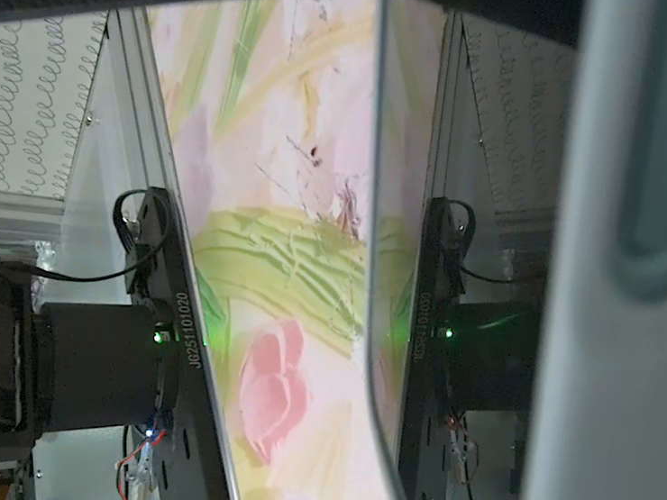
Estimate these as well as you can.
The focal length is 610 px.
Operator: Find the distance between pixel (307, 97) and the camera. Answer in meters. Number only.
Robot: 0.244
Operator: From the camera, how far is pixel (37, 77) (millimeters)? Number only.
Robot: 576
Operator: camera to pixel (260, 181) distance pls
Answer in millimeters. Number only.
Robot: 276
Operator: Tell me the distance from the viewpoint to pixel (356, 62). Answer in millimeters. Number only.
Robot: 215
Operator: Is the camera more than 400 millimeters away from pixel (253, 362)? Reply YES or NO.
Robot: NO
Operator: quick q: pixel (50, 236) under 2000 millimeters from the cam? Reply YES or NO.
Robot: YES
